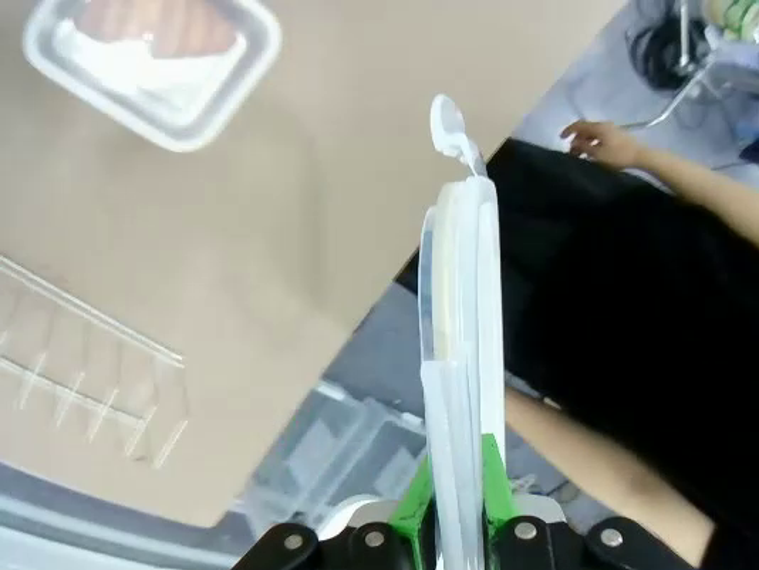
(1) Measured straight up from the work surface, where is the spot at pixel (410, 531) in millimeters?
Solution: 421
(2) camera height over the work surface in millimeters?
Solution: 483
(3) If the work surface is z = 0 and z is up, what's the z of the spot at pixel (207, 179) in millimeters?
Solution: 0
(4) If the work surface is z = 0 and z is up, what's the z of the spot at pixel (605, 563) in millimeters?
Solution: 454
